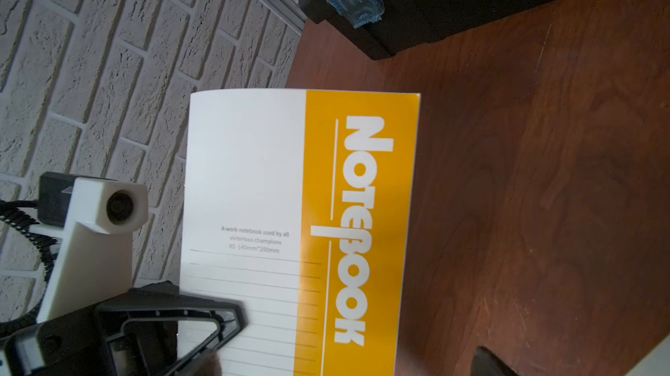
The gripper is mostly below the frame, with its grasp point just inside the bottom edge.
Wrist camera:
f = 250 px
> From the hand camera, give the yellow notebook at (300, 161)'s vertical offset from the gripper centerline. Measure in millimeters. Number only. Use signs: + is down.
-52
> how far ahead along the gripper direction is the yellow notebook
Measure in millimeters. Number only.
79
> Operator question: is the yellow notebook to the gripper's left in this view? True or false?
True
